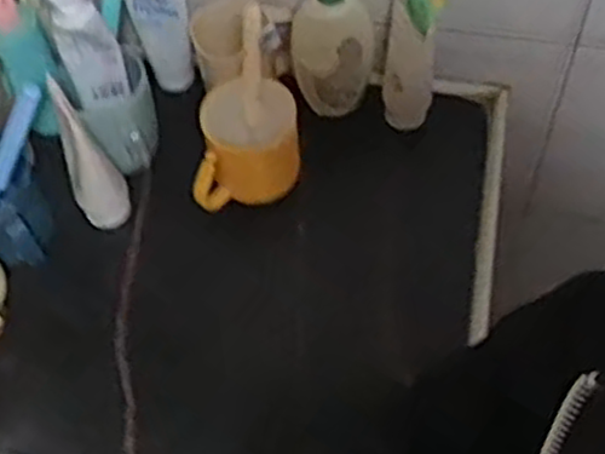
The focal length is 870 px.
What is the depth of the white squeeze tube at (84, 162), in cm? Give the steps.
Edges: (46, 86), (131, 214)
True span ~ 13.6 cm
Apparent span = sqrt((131 - 46)**2 + (214 - 86)**2) = 154 px
Distance = focal length * true span / apparent span = 870 * 13.6 / 154 = 76.8 cm
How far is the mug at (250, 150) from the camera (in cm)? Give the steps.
Edges: (240, 76), (240, 203)
True span ~ 11.3 cm
Apparent span = 203 - 76 = 127 px
Distance = focal length * true span / apparent span = 870 * 11.3 / 127 = 77.4 cm
